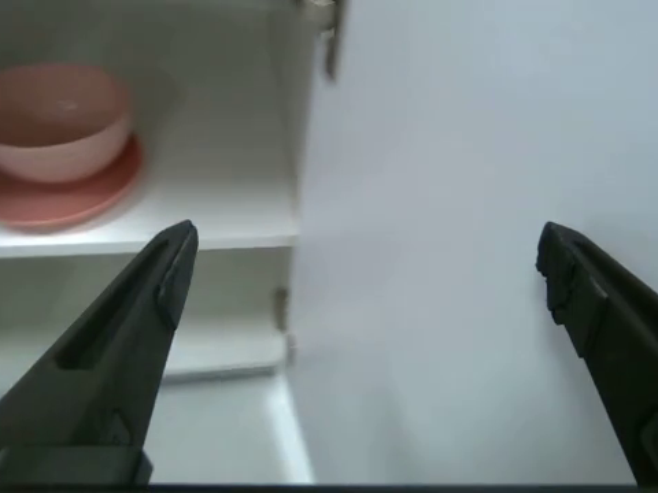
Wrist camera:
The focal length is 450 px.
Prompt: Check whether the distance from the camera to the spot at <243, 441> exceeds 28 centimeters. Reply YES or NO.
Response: YES.

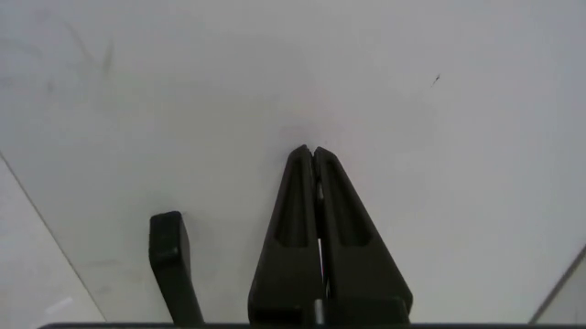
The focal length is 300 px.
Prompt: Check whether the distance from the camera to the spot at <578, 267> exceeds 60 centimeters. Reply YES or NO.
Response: NO.

